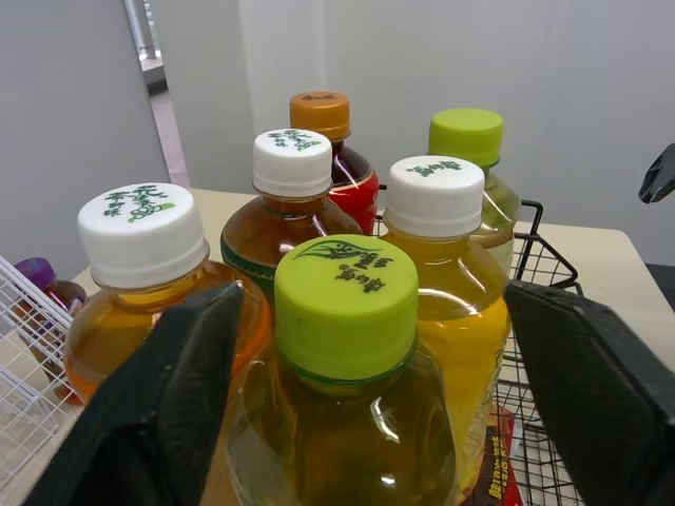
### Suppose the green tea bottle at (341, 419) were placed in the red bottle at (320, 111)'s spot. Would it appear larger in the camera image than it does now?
No

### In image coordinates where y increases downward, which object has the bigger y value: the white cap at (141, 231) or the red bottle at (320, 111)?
The white cap

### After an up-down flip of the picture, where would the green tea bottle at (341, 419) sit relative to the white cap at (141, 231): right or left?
Right

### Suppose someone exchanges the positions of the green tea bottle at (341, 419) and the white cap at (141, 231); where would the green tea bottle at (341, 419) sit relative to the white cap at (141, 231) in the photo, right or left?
Left

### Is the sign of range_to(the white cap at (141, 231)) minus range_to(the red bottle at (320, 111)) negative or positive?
Negative

